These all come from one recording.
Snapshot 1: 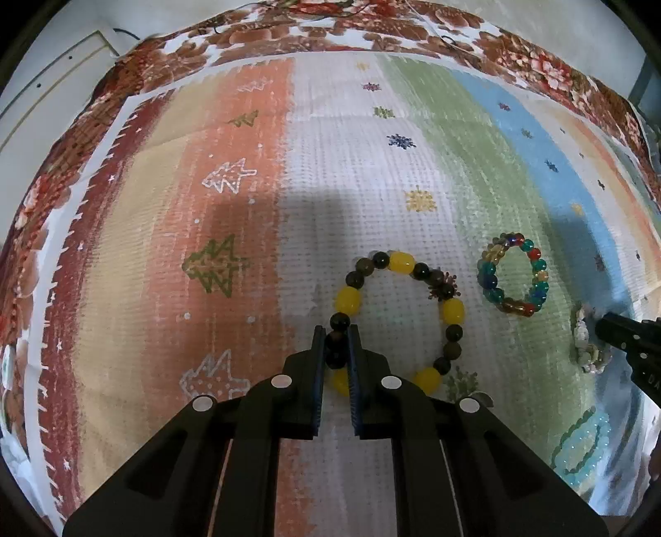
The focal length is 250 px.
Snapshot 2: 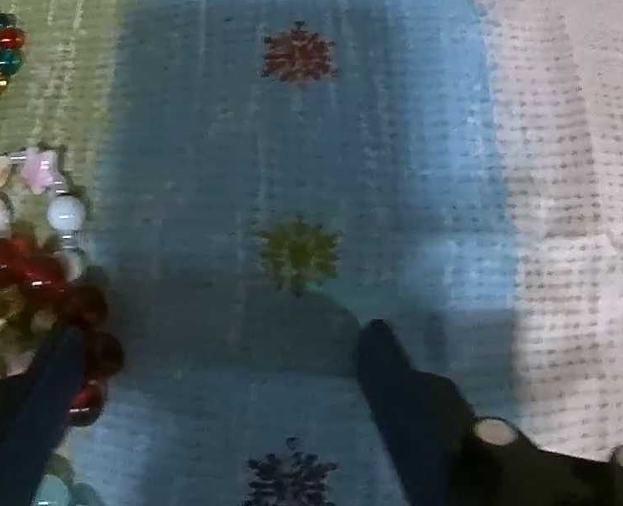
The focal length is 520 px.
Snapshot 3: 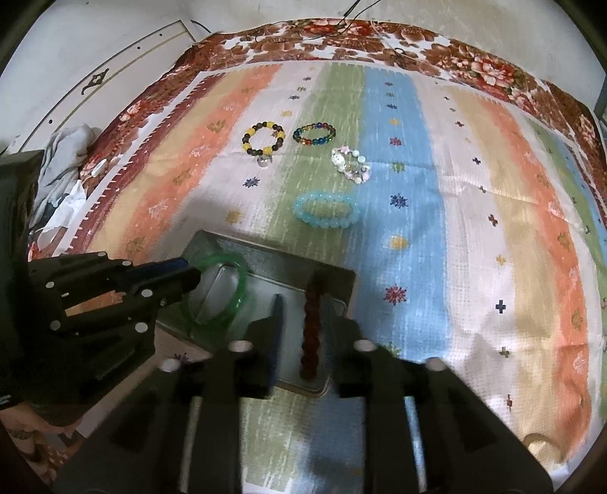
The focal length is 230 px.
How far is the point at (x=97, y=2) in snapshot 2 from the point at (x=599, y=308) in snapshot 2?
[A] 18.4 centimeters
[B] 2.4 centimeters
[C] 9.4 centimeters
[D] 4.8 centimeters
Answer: A
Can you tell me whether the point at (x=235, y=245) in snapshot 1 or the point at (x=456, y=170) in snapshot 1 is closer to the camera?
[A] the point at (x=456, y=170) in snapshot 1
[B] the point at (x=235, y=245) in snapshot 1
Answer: B
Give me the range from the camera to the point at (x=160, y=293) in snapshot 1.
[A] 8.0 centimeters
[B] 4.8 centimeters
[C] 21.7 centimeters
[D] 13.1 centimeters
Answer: D
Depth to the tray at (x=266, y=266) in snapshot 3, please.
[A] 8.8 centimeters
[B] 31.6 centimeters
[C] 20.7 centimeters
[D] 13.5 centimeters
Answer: C
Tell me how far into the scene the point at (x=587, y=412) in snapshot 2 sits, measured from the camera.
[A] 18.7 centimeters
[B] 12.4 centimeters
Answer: B
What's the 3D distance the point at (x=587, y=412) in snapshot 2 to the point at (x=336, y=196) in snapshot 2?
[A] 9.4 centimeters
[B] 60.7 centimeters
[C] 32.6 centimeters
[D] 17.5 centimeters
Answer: A
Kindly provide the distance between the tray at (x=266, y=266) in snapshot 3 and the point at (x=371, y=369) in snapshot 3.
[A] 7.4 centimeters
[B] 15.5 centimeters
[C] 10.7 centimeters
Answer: B
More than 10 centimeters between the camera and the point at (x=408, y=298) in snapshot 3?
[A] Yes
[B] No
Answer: A
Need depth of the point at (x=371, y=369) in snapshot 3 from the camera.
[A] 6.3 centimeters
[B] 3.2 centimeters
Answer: A
